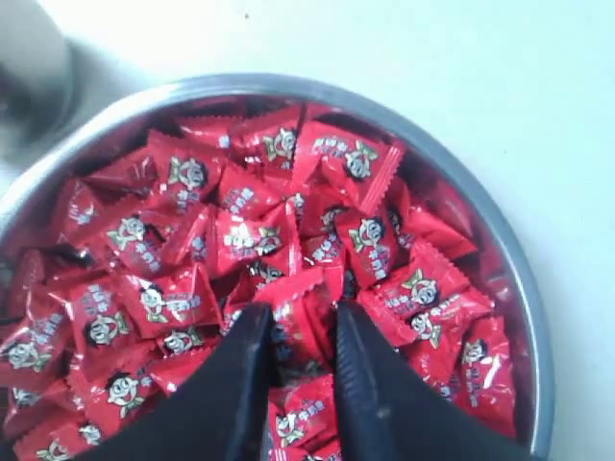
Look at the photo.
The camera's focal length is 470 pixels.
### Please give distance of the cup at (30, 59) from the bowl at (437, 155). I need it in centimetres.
15.8

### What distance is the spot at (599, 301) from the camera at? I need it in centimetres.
21.7

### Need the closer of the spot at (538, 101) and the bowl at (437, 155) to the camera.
bowl at (437, 155)

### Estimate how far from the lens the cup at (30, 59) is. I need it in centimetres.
17.8

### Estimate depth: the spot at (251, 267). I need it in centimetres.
20.6

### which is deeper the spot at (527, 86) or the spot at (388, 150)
spot at (527, 86)

